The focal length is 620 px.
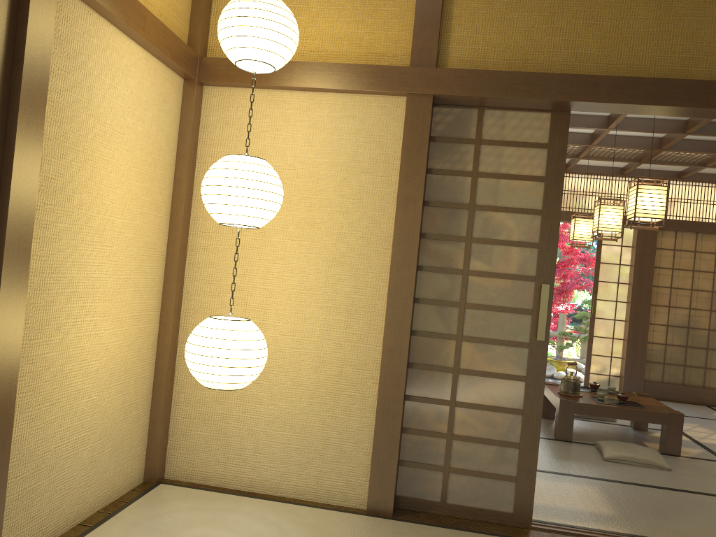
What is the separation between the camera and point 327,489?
11.0ft

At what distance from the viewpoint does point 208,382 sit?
263cm

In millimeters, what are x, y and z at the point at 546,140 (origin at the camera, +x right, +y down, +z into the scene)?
(1019, -694, 3354)

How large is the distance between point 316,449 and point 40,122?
6.89ft

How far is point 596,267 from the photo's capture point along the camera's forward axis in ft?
27.5

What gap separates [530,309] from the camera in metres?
3.35

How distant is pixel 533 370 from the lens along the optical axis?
332cm

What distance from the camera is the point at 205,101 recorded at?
11.5ft

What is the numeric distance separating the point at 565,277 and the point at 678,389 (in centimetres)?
405

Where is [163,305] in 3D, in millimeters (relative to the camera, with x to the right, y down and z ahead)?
(-1072, 206, 3414)

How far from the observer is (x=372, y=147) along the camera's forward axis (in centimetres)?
336

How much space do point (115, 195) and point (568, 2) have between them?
2477 millimetres

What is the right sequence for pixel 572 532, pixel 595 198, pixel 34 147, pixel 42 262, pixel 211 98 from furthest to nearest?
1. pixel 595 198
2. pixel 211 98
3. pixel 572 532
4. pixel 42 262
5. pixel 34 147

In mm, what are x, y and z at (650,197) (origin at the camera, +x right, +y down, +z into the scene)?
(2148, -521, 4551)

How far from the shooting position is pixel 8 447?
2.23m

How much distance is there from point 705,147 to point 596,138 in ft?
3.94

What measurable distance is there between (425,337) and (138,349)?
1.52 m

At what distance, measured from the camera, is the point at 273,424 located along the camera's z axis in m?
3.41

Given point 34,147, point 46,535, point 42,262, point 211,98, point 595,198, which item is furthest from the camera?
point 595,198

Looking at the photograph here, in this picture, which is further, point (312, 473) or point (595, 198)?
point (595, 198)

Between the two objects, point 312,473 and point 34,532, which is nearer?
point 34,532

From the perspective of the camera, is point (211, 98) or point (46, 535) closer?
point (46, 535)

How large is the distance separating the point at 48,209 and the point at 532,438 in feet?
8.47
